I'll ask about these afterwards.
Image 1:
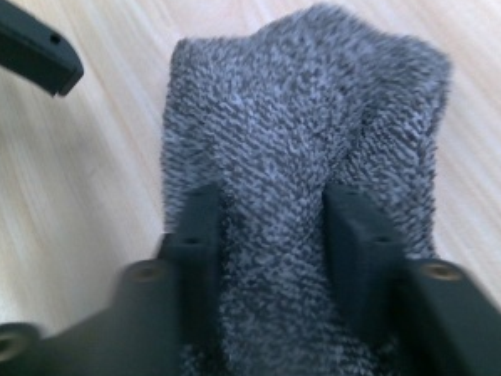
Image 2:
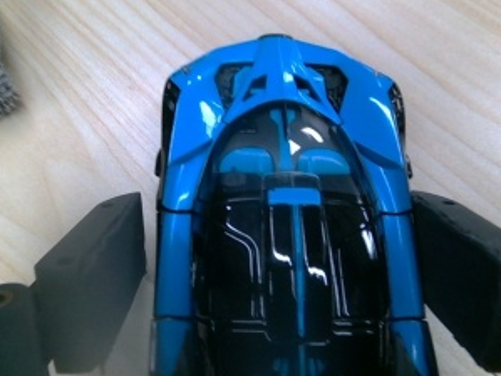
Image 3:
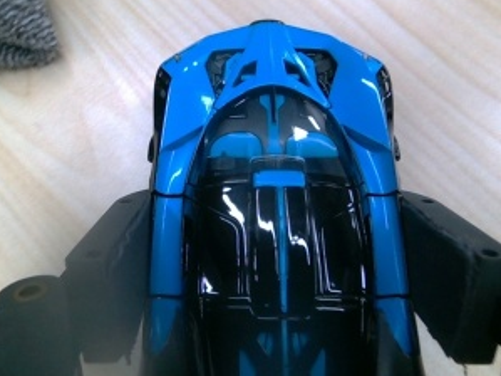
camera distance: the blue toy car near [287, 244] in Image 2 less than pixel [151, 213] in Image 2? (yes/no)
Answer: yes
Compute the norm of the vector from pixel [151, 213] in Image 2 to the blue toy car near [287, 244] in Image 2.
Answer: around 6.0 centimeters
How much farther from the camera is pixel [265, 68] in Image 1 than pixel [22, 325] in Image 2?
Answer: 4.4 centimeters
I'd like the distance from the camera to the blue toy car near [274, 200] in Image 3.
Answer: around 7.8 centimeters
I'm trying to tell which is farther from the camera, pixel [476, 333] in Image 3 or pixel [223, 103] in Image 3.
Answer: pixel [223, 103] in Image 3
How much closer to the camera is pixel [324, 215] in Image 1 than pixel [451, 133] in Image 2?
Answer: 3.5 centimeters
